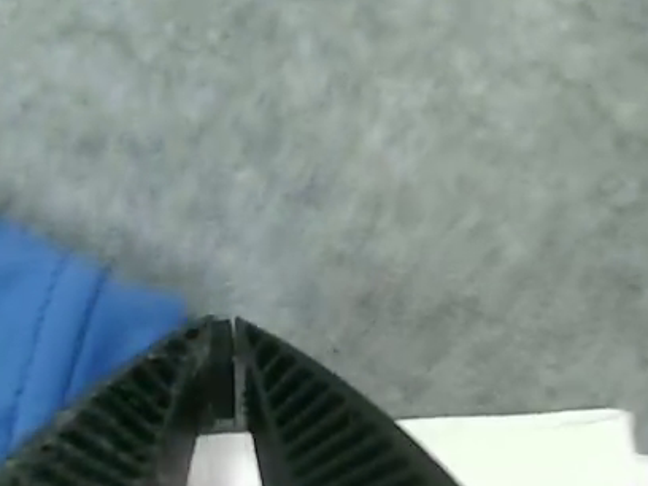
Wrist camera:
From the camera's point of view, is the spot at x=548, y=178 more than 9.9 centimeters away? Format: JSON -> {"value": true}
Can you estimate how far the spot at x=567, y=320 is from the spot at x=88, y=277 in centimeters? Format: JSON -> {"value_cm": 10.2}
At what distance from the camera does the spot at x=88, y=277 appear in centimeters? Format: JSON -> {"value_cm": 13.1}
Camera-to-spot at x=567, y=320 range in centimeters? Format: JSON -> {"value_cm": 16.2}
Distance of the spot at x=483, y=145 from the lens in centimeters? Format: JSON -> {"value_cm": 15.2}
